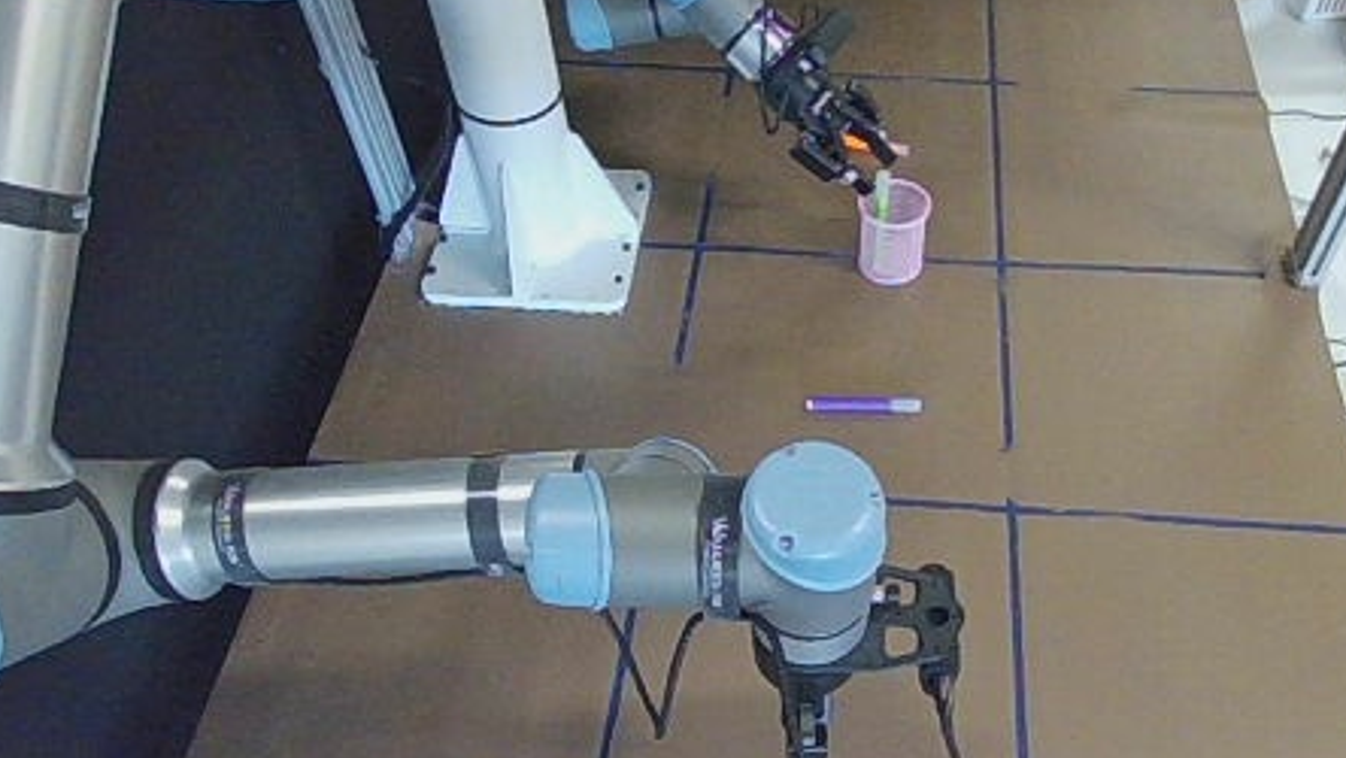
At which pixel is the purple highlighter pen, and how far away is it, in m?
(813, 404), 1.321 m
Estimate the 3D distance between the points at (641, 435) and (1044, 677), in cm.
53.1
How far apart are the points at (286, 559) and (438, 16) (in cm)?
73.6
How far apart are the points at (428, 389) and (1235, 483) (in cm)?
94.5
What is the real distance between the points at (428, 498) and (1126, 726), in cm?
69.9
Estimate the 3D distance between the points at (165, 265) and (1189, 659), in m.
1.097
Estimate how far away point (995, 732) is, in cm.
108.4
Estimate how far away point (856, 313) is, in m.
1.409
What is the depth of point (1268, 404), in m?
1.324
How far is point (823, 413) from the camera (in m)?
1.311
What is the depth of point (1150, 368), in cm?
135.8
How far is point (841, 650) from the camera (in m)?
0.686
